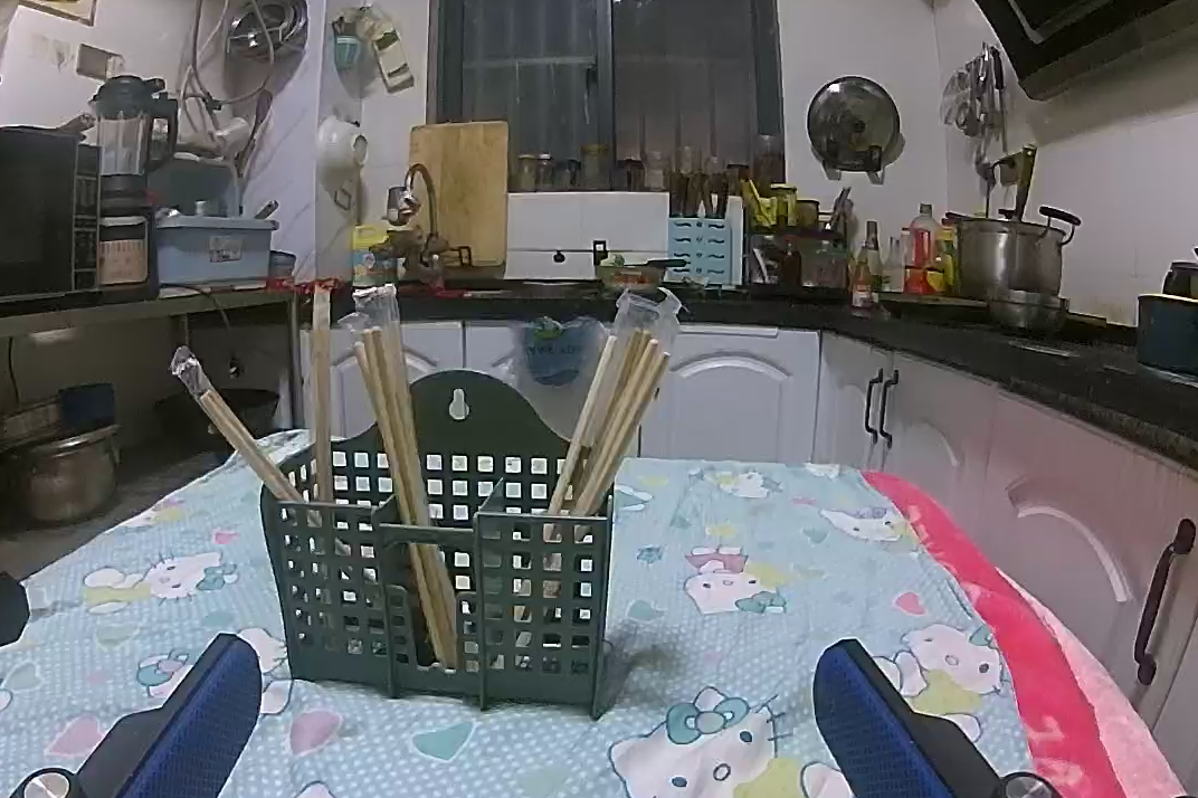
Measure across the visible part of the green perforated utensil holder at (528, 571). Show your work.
Real span ≈ 17.3 cm
Edges: (429, 692), (441, 373)
Apparent span = √((441 - 429)² + (692 - 373)²) = 319 px
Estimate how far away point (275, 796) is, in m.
0.256
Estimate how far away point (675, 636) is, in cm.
40.1
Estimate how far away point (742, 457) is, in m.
1.522
